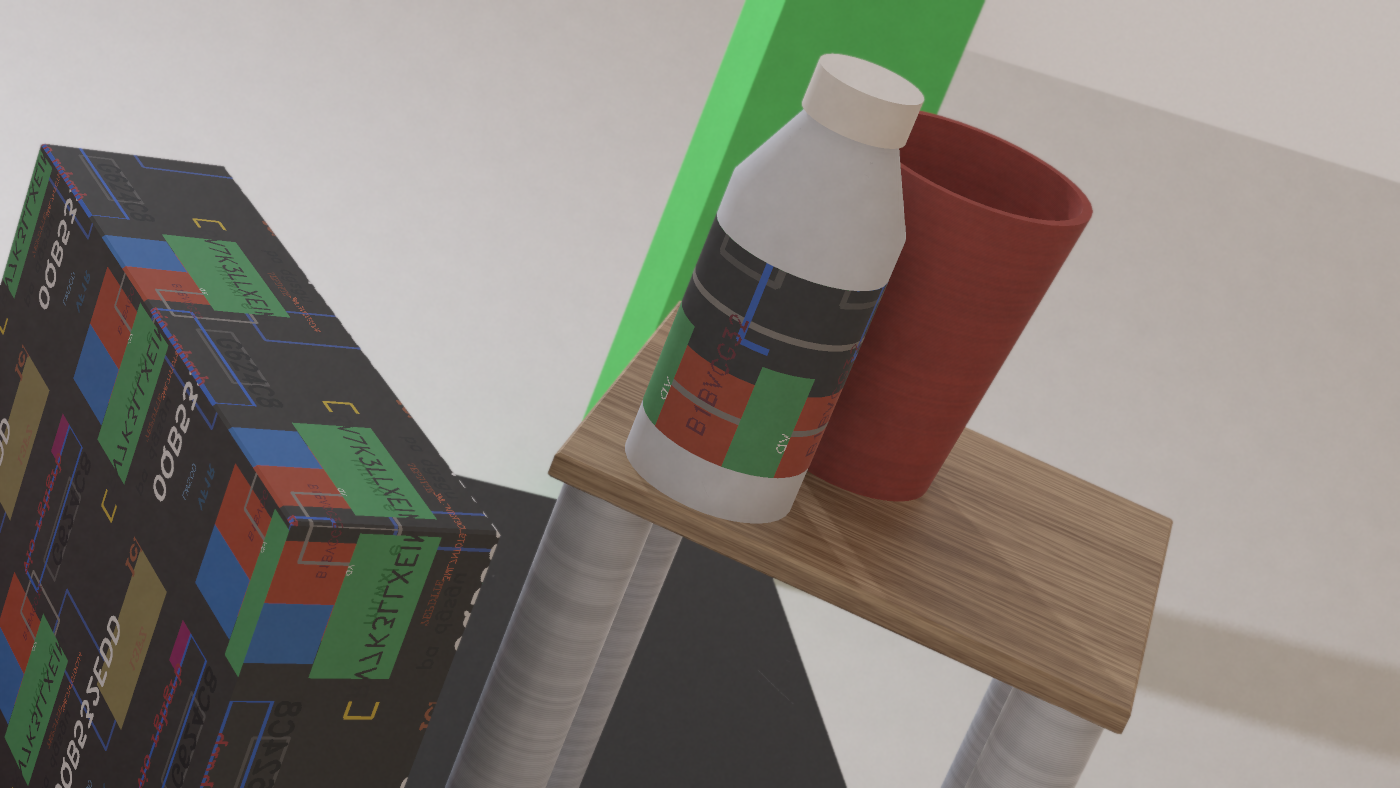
Q1. How far from the camera would you say point (595,673) is?
A1. approx. 93.7 centimetres

Q2. Along the viewing direction, how far away is the bottle at (780,300)?
A2. approx. 75.8 centimetres

Q3. Taking 170 centimetres as the threshold, is the cup at (948,304) beyond it from the camera? Return a boolean.
A3. false

Q4. how far away is point (589,688) from point (630,333)
A4. approx. 236.4 centimetres

